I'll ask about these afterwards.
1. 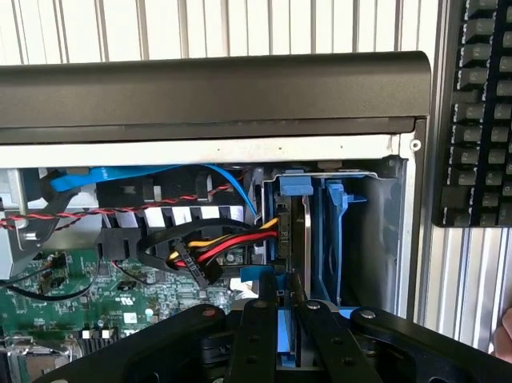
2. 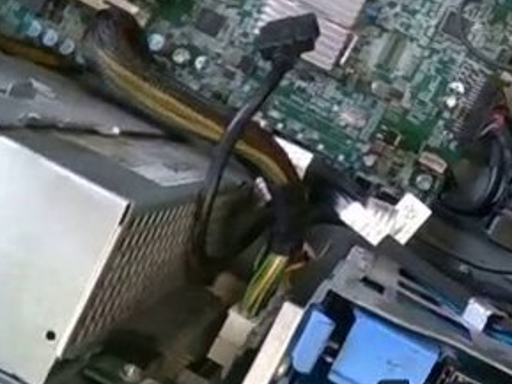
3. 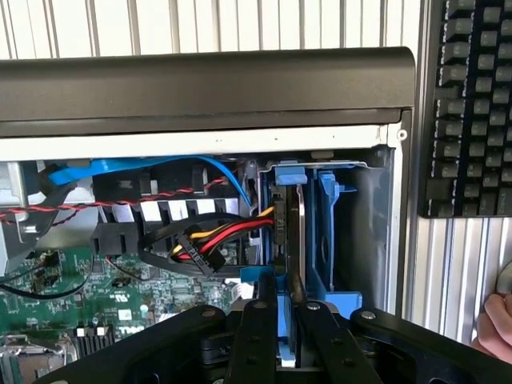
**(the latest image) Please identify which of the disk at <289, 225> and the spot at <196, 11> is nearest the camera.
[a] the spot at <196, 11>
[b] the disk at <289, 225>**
[b]

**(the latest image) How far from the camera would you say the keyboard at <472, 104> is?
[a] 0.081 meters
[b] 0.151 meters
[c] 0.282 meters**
[c]

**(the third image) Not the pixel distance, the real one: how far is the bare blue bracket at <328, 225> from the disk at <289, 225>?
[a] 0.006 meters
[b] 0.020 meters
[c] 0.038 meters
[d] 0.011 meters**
[c]

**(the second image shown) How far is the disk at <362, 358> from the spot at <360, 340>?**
0.005 meters.

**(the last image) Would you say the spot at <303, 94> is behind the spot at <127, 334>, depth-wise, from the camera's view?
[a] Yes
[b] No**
[b]

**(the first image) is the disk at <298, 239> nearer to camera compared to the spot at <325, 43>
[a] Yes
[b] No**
[a]

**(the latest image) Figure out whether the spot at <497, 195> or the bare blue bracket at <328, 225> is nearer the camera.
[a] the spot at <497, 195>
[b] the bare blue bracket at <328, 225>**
[b]

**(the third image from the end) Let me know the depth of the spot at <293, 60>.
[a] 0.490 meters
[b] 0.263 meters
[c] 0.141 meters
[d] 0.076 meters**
[c]

